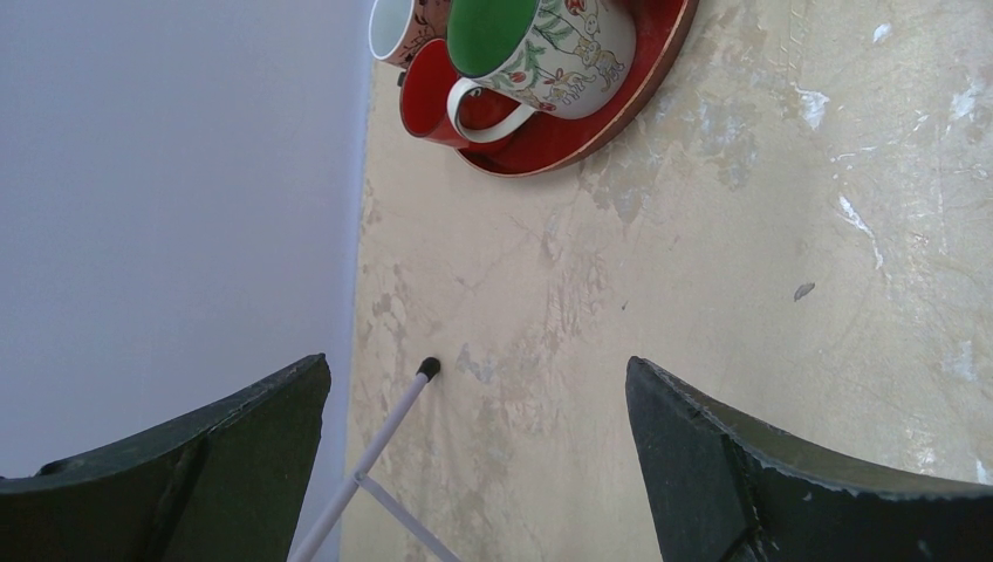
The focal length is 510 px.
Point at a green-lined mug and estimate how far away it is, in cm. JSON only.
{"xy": [542, 52], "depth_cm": 33.8}
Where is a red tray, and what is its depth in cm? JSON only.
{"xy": [553, 143], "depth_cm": 44.4}
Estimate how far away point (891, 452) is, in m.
0.265
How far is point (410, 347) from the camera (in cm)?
59.6
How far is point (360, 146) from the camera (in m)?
0.722
